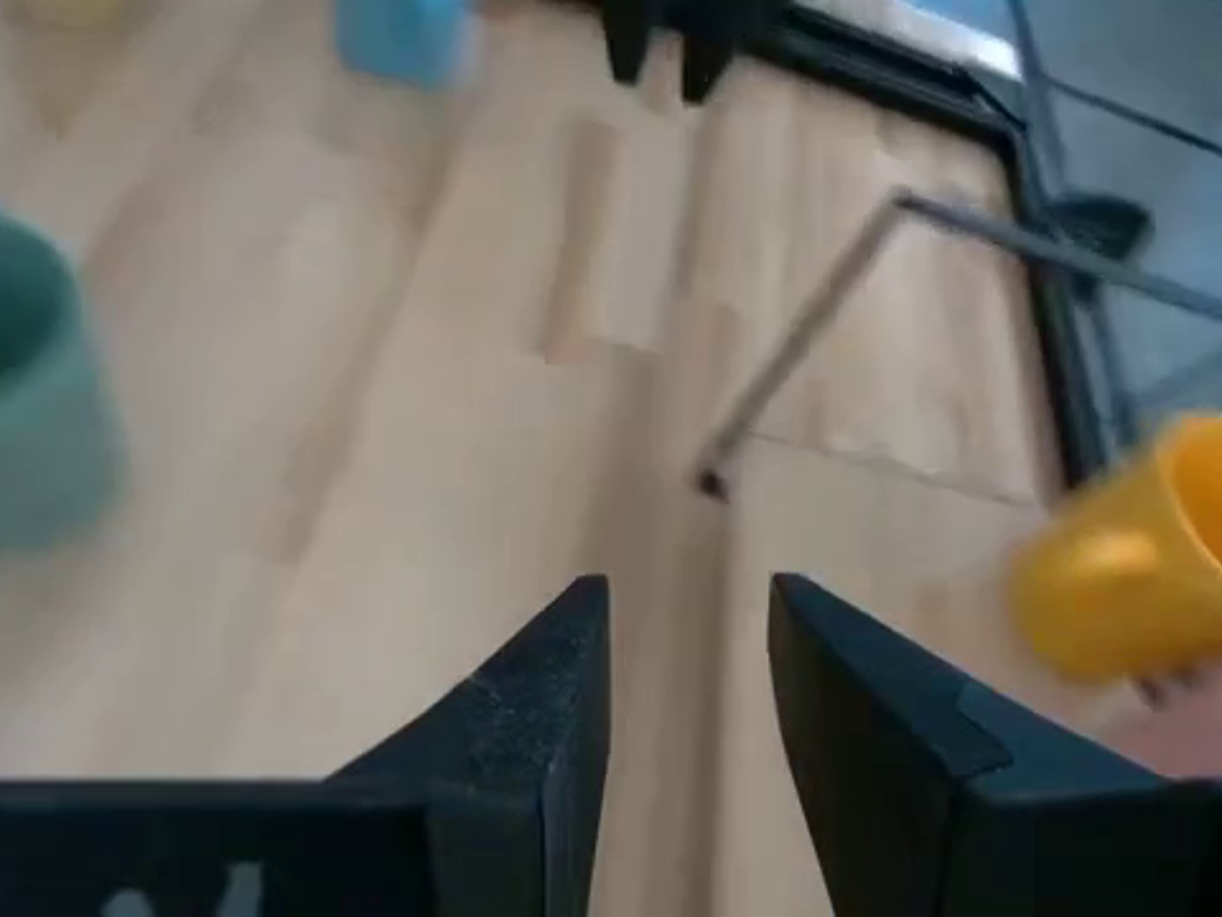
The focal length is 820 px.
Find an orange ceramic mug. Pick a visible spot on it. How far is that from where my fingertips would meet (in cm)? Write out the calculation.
Where the fingertips would meet: pixel (703, 603), depth ~ 10.9 cm
Orange ceramic mug: pixel (1200, 559), depth ~ 27.6 cm
Forward = object depth - fingertip depth = 27.6 - 10.9 = 16.7 cm
Right of the fingertips ~ 18.6 cm
Down from the fingertips ~ 1.4 cm
Total distance = sqrt(forward**2 + right**2 + down**2) = sqrt(16.7**2 + 18.6**2 + 1.4**2) = 25.0 cm
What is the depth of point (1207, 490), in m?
0.331
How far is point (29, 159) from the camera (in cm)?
39.0
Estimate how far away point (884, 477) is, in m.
0.384
